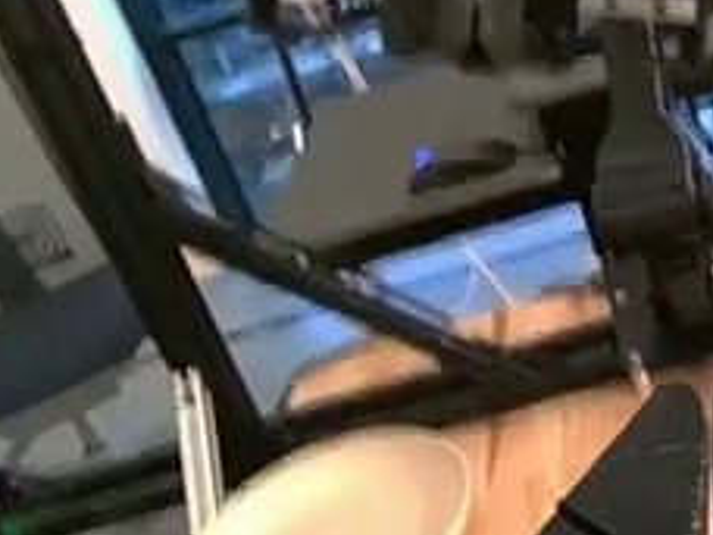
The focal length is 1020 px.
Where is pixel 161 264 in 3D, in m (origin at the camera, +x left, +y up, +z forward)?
(0.132, 0.003, 0.781)

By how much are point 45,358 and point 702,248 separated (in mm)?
1958

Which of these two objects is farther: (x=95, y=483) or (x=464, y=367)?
(x=95, y=483)

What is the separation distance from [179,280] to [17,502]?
0.27m

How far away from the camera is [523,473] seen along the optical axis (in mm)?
701

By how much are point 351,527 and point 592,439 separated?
0.581ft

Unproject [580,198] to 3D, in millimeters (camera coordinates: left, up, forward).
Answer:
(-239, 74, 1066)

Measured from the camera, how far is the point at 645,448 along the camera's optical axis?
0.273 ft

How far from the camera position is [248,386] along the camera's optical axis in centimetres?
84.3

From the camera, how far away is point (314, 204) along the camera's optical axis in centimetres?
123.8

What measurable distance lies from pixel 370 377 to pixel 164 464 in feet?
0.59

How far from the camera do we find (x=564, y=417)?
29.29 inches

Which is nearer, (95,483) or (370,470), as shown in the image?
(370,470)

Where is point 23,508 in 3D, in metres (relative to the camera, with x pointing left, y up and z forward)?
(0.259, -0.195, 0.918)

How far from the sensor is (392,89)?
161.2cm

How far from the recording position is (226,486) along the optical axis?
32.33 inches

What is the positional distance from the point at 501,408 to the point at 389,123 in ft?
2.40

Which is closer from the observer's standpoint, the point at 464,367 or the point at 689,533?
the point at 689,533

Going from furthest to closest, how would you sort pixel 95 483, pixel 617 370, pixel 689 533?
pixel 95 483 > pixel 617 370 > pixel 689 533

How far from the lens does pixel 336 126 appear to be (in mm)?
1538

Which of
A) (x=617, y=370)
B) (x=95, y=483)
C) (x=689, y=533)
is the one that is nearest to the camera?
(x=689, y=533)

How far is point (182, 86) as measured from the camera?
3.95 m

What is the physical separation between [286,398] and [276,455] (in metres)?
0.07
